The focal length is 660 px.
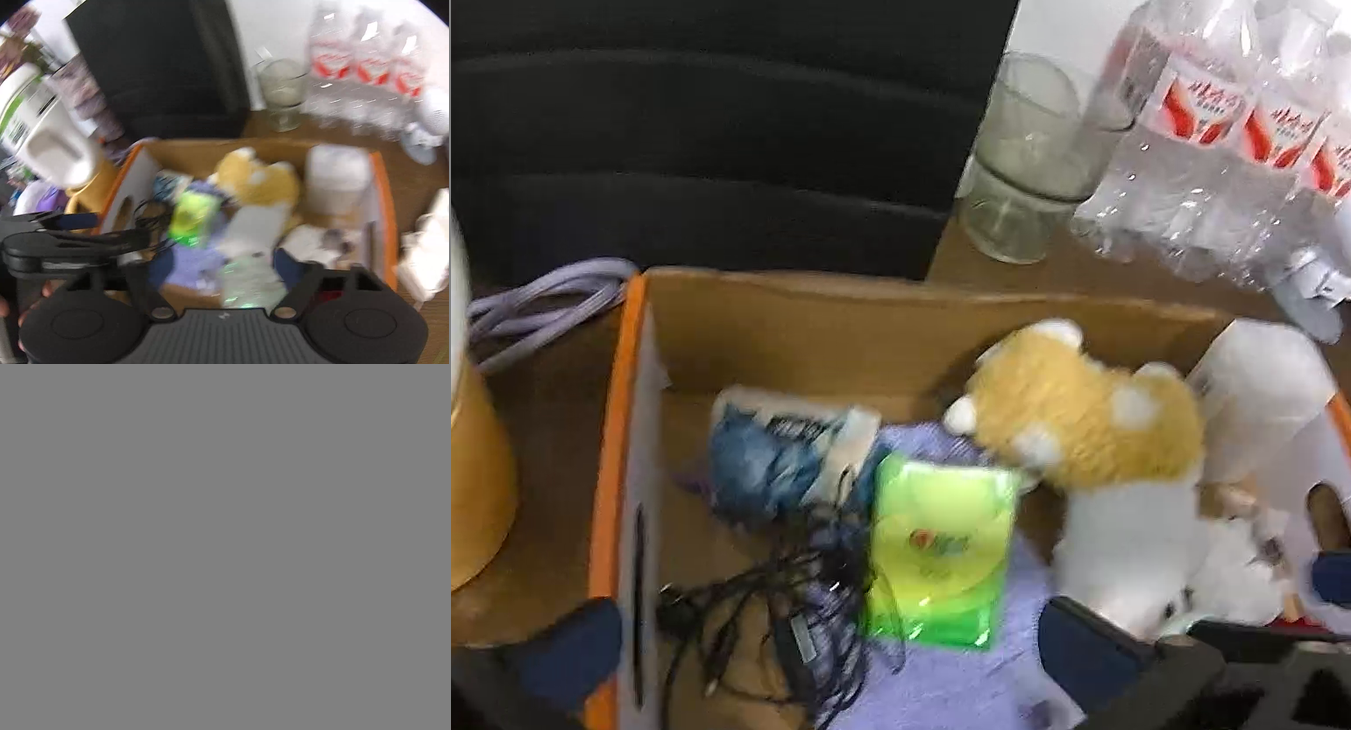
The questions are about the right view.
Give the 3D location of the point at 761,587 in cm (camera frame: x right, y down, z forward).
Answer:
(-4.9, 8.0, 22.3)

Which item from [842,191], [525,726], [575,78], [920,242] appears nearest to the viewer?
[525,726]

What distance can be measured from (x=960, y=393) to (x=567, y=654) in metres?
0.22

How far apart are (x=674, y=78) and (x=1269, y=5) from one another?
1.091 feet

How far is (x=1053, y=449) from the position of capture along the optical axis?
0.25 meters

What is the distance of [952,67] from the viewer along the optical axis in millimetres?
241

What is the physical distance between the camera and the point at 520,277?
0.961ft

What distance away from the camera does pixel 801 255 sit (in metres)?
0.31

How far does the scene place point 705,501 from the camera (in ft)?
0.80

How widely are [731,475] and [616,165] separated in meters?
0.15

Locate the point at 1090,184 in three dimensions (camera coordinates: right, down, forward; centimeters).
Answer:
(10.4, -10.1, 34.1)

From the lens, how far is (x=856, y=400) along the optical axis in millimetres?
290

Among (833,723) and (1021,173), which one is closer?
(833,723)

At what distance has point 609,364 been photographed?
0.28 meters

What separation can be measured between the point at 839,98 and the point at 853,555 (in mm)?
178

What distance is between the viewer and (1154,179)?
1.197 ft

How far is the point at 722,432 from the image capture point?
23.2cm

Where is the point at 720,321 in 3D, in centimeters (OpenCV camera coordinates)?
(-6.8, -1.7, 24.5)

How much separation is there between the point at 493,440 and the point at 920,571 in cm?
16.0

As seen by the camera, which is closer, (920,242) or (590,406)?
(590,406)

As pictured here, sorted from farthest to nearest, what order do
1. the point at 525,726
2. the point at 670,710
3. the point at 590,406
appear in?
the point at 590,406 → the point at 670,710 → the point at 525,726

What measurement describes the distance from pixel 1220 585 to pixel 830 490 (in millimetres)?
169

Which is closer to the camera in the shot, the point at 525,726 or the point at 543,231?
the point at 525,726
